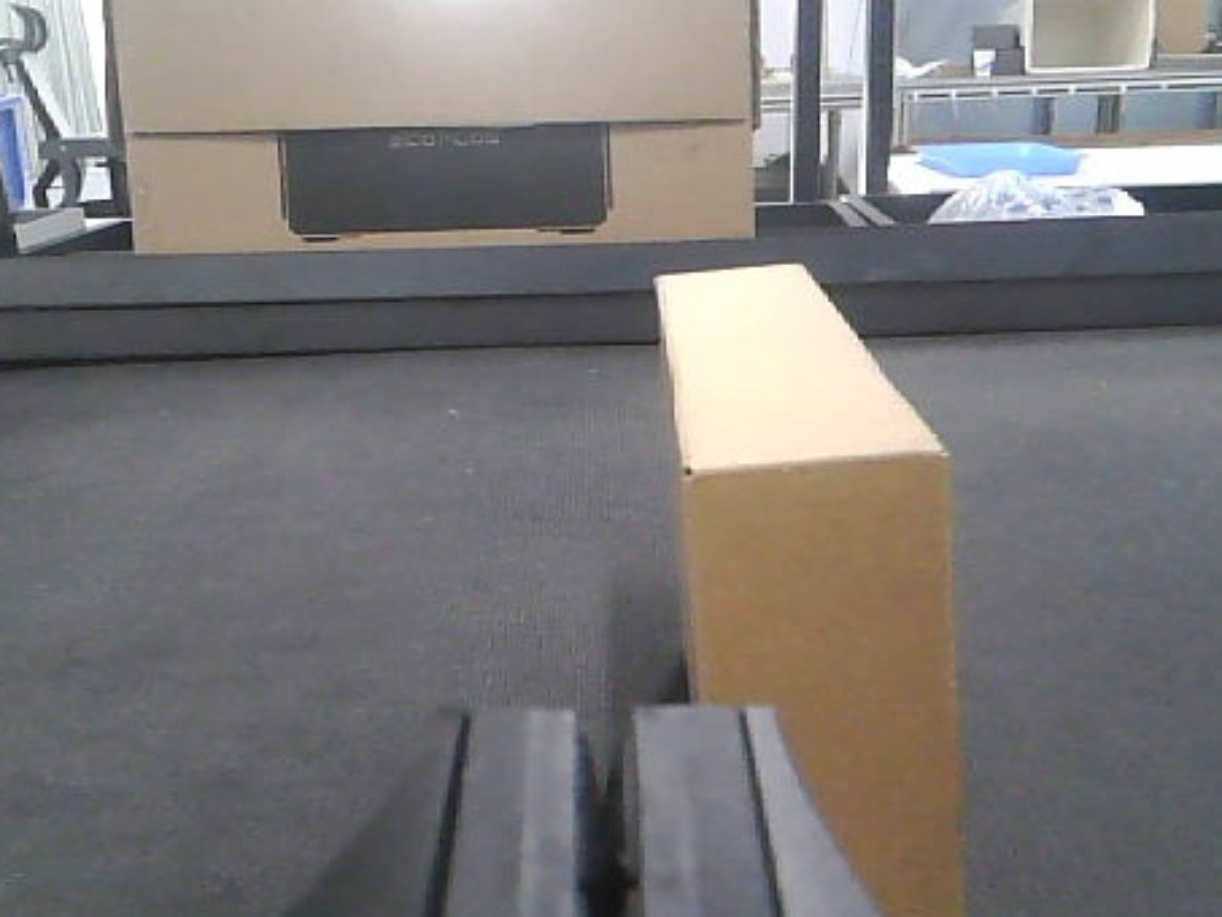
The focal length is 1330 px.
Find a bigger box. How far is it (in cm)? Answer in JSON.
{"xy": [314, 95], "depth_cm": 101.2}
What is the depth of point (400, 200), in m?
1.03
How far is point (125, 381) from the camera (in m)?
1.01
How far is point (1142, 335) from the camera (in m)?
0.98
